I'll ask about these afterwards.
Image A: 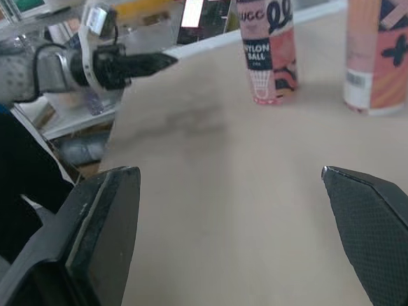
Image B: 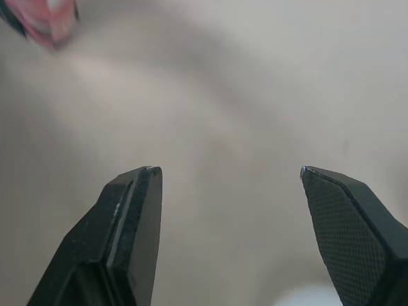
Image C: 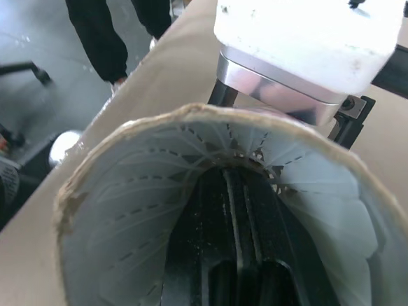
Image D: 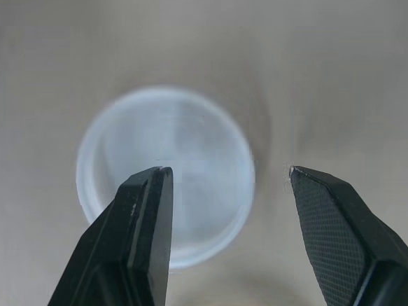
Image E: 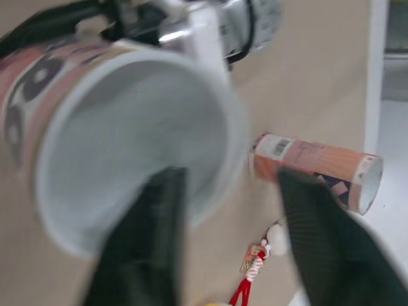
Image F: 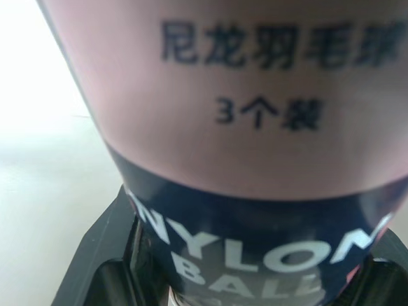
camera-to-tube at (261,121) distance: 3.8cm
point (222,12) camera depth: 3.2cm
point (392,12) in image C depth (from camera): 6.4cm
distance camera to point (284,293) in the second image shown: 11.2cm
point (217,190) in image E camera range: 10.4cm
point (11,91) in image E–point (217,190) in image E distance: 8.5cm
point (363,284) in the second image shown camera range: 6.5cm
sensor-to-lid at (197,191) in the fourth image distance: 11.3cm
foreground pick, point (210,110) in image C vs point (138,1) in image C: point (210,110) in image C
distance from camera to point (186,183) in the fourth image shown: 11.4cm
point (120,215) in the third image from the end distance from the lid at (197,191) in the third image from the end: 5.1cm
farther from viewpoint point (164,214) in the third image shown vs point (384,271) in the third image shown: point (164,214) in the third image shown
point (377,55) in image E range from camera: 59.9cm
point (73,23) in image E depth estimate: 15.1cm
